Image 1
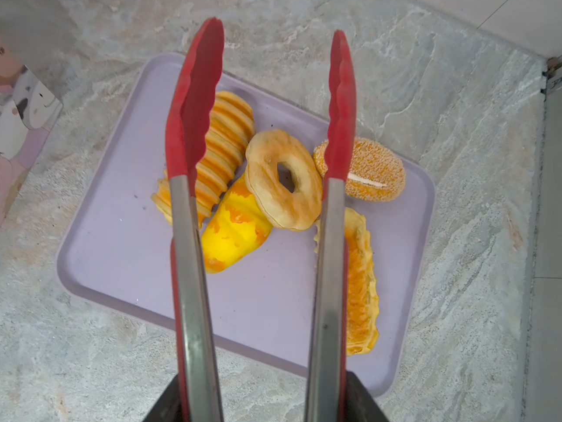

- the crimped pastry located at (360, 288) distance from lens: 12 inches
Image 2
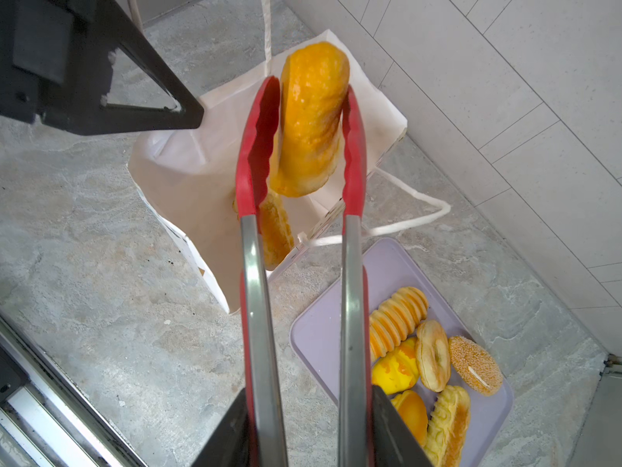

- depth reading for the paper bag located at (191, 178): 9 inches
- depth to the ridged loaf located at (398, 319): 17 inches
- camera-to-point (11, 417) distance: 12 inches
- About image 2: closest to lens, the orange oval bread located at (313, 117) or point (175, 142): the orange oval bread located at (313, 117)
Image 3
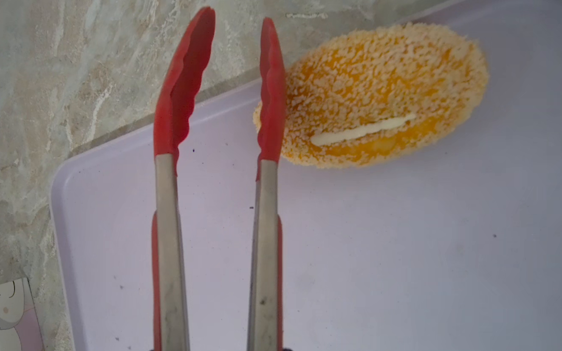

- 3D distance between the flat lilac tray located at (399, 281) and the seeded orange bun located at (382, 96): 4 inches
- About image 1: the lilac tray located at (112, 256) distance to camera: 12 inches
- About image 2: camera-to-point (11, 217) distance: 15 inches
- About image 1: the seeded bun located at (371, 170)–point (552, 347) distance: 14 inches
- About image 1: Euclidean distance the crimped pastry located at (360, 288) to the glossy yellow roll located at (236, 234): 5 inches
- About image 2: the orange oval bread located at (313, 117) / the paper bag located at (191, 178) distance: 6 inches
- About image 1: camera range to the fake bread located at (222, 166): 12 inches
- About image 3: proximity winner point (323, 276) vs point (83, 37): point (323, 276)
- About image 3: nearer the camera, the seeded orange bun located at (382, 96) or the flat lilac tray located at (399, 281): the seeded orange bun
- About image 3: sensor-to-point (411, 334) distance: 7 inches
